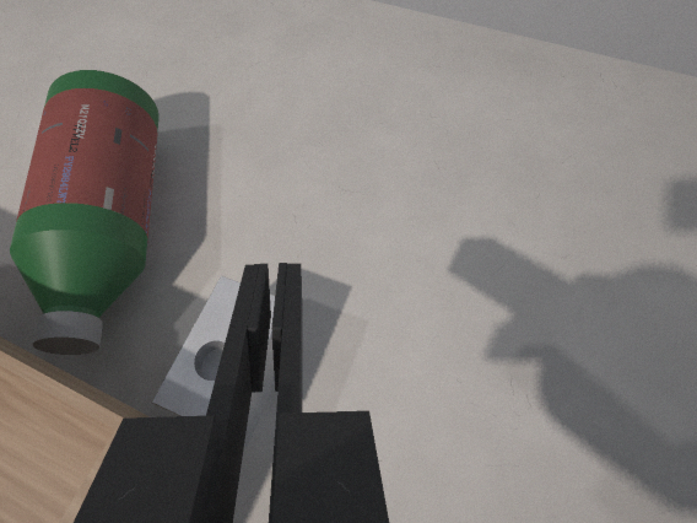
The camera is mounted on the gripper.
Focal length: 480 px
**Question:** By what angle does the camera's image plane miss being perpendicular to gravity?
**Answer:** about 26 degrees

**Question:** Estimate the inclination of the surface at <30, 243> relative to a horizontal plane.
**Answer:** about 38 degrees

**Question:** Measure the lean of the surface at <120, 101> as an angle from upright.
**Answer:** about 46 degrees

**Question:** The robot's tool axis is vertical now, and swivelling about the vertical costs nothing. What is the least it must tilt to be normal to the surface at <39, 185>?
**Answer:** about 17 degrees

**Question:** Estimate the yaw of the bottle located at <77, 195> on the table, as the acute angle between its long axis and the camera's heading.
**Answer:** about 4 degrees

